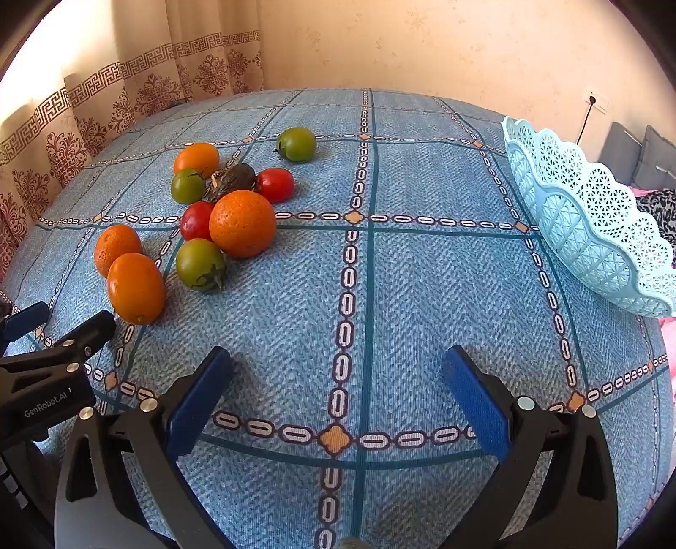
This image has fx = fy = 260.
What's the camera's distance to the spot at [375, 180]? 0.188 meters
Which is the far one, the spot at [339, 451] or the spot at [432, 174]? the spot at [432, 174]
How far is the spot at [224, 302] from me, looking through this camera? 0.129 meters
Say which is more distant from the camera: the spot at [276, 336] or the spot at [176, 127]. the spot at [176, 127]
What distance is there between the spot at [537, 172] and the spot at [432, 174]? 0.107 meters
